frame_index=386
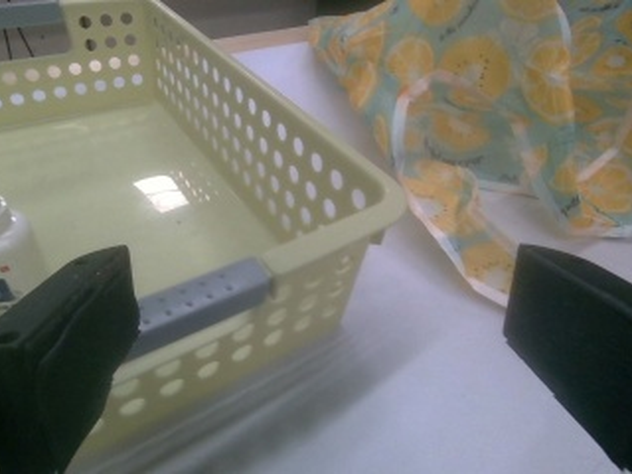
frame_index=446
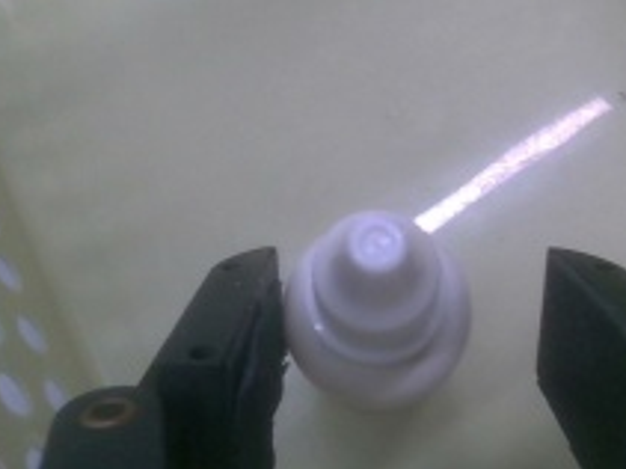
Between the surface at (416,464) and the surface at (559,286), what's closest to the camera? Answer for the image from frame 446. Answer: the surface at (559,286)
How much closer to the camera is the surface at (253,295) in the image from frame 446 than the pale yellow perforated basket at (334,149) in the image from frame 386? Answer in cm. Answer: 10.0 cm
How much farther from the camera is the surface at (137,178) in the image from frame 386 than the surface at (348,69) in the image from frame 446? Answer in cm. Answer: 10.7 cm
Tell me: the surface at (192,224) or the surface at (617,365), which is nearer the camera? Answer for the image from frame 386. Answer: the surface at (617,365)
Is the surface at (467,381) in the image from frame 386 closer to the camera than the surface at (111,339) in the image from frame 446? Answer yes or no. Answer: no
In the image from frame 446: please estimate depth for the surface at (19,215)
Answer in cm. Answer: roughly 17.2 cm
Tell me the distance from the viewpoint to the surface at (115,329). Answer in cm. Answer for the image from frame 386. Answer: roughly 7.7 cm
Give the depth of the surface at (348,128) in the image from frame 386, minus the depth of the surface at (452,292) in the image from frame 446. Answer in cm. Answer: 26.4 cm
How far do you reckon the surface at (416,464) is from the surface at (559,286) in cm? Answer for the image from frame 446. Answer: roughly 6.9 cm
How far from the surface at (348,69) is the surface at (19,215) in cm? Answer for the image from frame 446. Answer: roughly 9.4 cm
